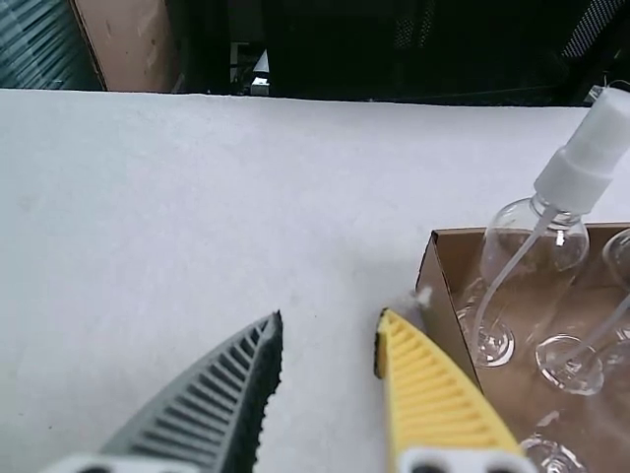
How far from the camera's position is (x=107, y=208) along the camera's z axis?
32.7cm

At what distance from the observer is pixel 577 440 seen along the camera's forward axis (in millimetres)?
218

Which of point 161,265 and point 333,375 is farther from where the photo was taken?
point 161,265

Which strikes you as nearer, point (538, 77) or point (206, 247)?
point (206, 247)

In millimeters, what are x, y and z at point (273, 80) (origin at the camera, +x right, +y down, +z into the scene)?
(-62, -232, 656)

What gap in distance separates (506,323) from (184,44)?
1.360m

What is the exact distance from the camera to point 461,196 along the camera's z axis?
341 mm

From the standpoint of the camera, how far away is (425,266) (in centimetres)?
25.5

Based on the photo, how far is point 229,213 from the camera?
0.326 m

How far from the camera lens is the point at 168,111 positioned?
42.3 centimetres

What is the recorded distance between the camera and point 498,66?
550 mm

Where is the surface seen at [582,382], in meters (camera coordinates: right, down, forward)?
(0.143, 0.077, 0.238)

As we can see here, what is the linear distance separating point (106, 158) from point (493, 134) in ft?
1.083

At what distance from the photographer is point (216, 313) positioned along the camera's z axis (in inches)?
10.41

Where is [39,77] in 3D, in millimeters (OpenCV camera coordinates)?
(-639, -372, 1032)

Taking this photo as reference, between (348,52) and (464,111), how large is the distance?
0.725ft

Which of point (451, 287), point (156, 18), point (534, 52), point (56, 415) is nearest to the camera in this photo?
point (56, 415)

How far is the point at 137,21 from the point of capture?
1.124m

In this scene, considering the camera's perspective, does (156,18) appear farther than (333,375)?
Yes

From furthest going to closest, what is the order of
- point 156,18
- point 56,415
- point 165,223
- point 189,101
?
point 156,18 → point 189,101 → point 165,223 → point 56,415

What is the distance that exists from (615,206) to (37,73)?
1.163 m

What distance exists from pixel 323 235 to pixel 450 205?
0.331 feet

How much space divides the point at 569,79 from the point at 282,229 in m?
0.483
